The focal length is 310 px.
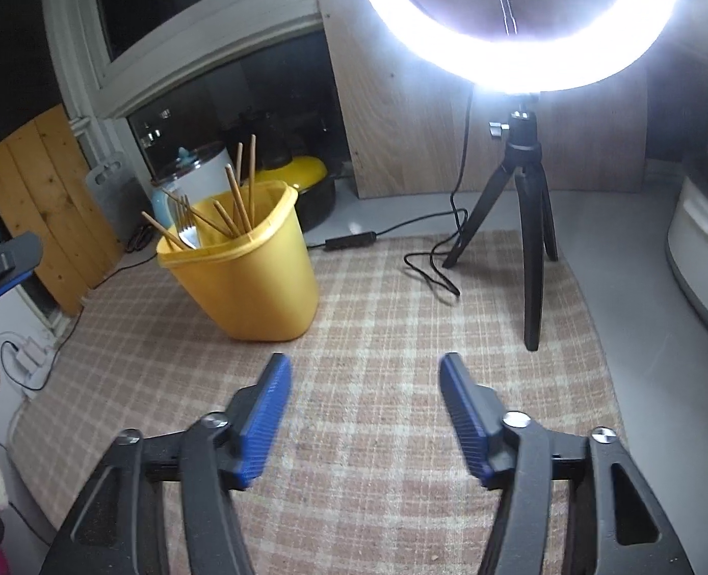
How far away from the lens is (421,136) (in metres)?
0.444

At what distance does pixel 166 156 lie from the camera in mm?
666

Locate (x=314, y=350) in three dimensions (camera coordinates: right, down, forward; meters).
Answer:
(-0.041, 0.065, 0.320)

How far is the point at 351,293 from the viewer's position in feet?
1.207

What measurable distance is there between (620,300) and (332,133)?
575 mm

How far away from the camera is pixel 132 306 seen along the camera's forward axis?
45.9cm

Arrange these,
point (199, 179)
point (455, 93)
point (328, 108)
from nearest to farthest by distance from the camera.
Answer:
point (455, 93)
point (199, 179)
point (328, 108)

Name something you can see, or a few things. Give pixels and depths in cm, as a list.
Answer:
- fork (186, 230): 30.9 cm

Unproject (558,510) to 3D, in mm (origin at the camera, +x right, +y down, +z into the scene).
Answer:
(147, 166, 149)

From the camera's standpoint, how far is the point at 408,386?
26.7 centimetres

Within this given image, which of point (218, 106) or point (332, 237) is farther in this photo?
point (218, 106)

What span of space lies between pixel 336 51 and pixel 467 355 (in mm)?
457

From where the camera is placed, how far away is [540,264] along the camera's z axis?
231mm

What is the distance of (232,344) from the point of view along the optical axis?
35.0 centimetres

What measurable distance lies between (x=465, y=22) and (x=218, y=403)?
0.412 m

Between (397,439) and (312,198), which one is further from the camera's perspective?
(312,198)

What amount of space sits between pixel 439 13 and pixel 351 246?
31.6cm

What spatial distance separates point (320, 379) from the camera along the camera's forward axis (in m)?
0.292
